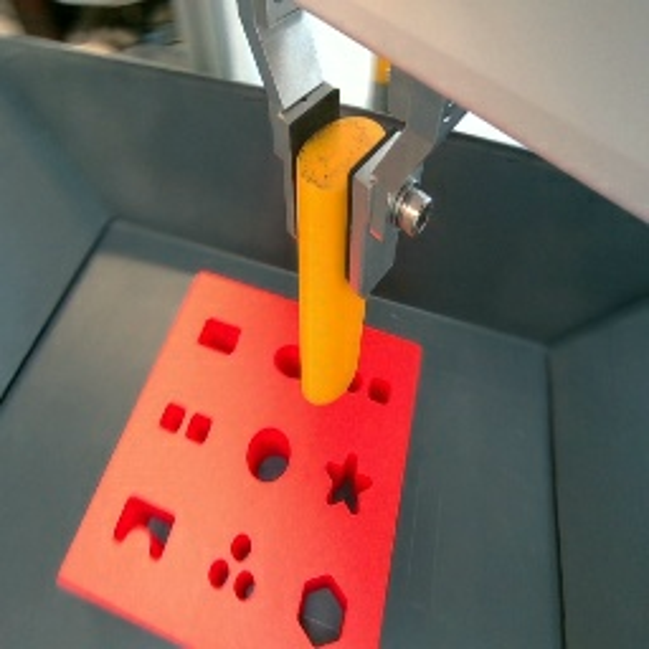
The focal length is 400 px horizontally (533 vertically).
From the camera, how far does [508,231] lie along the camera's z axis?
37.3cm

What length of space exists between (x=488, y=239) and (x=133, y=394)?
370mm

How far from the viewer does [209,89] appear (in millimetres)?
378

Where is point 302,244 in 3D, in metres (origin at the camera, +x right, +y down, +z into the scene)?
(-0.005, -0.020, 0.136)

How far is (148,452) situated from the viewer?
1.050ft

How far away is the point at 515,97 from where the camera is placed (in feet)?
0.213

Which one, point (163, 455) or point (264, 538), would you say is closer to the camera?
point (264, 538)

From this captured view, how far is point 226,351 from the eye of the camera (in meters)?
0.401

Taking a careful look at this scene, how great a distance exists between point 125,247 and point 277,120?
41.8 centimetres

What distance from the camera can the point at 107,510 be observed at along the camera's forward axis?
0.300 metres

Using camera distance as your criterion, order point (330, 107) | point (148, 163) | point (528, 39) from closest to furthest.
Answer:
point (528, 39) → point (330, 107) → point (148, 163)

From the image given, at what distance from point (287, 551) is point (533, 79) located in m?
0.281

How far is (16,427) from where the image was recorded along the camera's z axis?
37.9 centimetres

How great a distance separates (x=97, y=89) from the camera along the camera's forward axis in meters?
0.396

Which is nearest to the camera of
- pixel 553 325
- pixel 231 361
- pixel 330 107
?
pixel 330 107

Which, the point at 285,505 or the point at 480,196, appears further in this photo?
the point at 480,196

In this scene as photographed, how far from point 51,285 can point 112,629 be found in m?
0.279

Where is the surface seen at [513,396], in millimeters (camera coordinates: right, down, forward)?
(200, 55, 401)

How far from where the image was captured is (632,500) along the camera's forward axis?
0.307 metres

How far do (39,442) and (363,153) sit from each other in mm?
393

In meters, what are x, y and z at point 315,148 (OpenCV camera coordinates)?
(-0.001, -0.042, 0.126)

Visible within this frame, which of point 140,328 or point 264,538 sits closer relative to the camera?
point 264,538

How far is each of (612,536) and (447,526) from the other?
123mm
